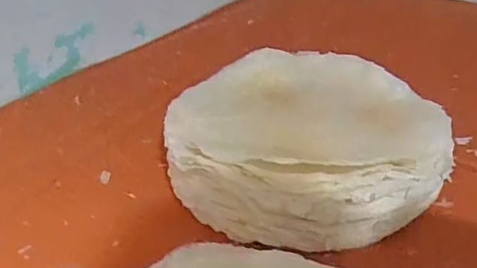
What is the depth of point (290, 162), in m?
0.620
